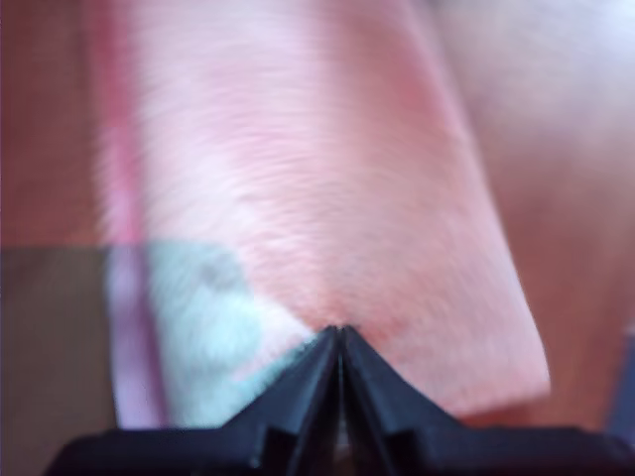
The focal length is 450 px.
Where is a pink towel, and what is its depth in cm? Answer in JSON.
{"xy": [290, 176], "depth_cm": 14.5}
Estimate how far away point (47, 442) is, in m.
0.108
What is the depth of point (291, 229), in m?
0.139
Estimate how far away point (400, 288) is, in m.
0.141
